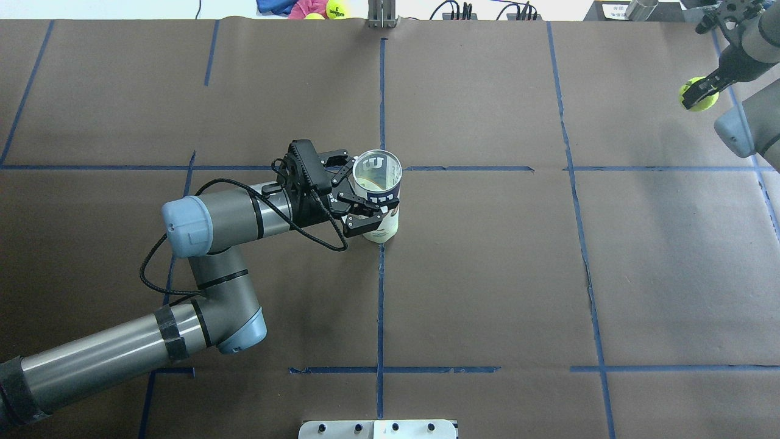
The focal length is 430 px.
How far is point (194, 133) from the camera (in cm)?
92.6
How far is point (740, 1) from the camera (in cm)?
70.8
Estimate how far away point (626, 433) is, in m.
0.726
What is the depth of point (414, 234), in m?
0.850
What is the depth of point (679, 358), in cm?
76.6
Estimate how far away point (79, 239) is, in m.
0.833
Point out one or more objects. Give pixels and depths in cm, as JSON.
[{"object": "blue cloth", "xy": [282, 7], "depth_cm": 117.2}, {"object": "aluminium frame post", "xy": [381, 13], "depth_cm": 99.0}, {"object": "pink cloth", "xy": [301, 8], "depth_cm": 115.9}]
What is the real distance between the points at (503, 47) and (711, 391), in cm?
81.9
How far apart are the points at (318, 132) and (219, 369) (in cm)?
50.9
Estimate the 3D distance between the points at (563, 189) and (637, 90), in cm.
32.5
